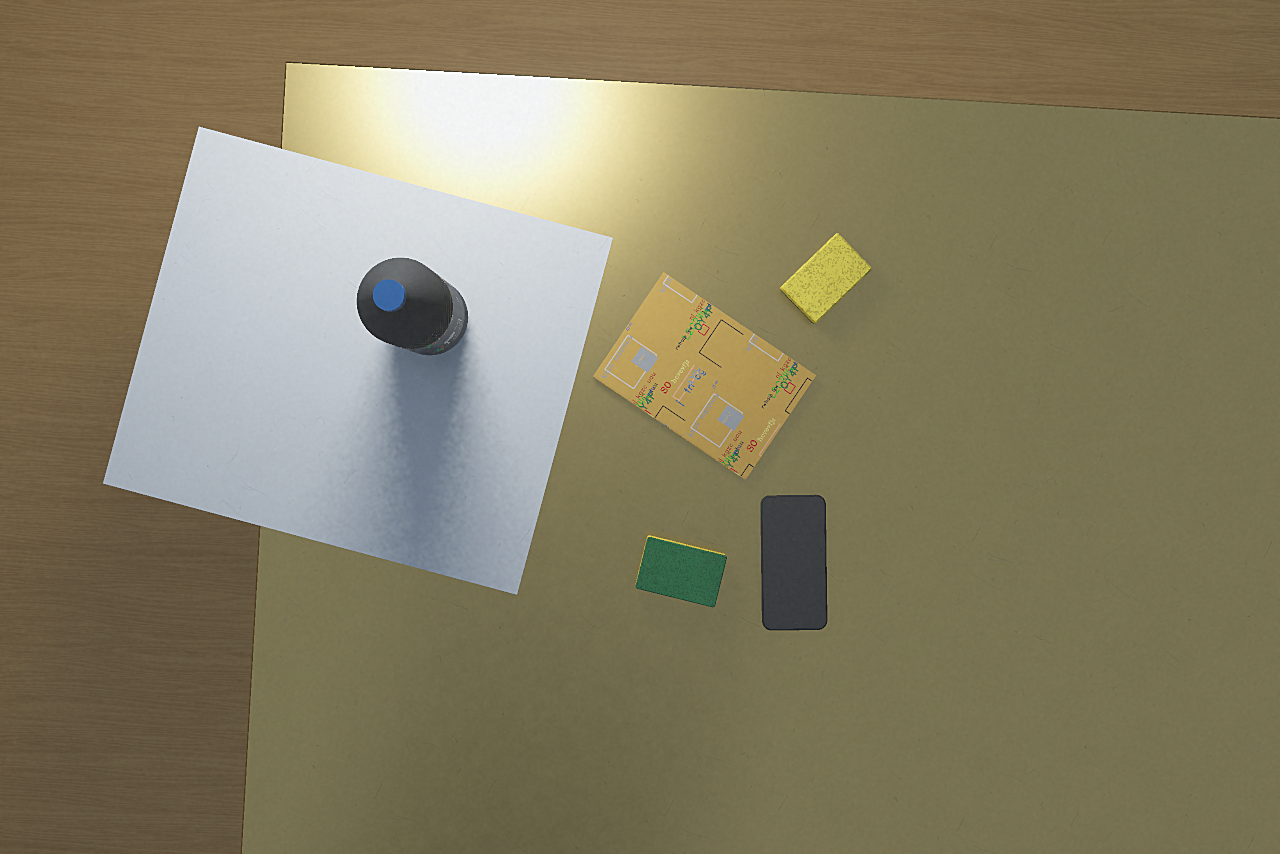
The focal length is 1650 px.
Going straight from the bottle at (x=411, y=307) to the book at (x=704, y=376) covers 0.40m.
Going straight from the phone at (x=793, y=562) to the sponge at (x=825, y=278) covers 0.32m.
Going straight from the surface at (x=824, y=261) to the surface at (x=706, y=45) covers 1.03m.
